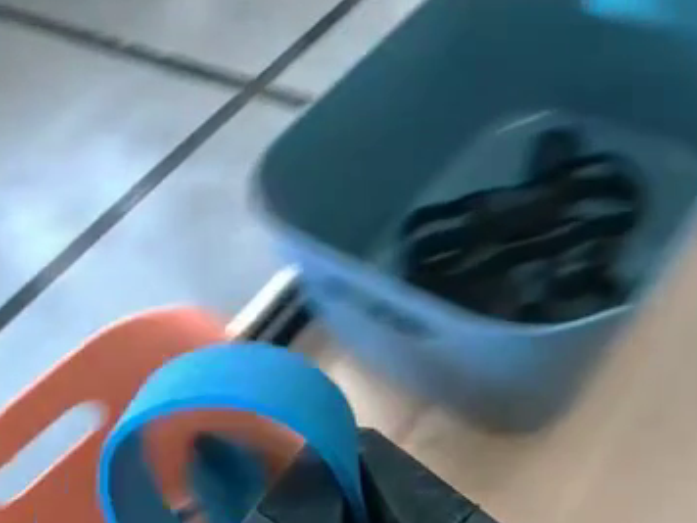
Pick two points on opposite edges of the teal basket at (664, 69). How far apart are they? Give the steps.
Physical size ≈ 20.7 cm
Edge pixels: (397, 30), (683, 239)
Size in the image = √((683 − 397)² + (239 − 30)²) = 354 px
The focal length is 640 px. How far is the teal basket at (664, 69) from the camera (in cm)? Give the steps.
Depth = focal length × physical size ÷ size in the image = 640 × 20.7 ÷ 354 = 37.4 cm
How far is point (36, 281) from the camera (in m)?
1.85
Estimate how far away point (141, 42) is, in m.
2.54
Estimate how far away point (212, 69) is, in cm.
228.6
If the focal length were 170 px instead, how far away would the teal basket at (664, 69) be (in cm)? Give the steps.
Depth = focal length × physical size ÷ size in the image = 170 × 20.7 ÷ 354 = 9.9 cm
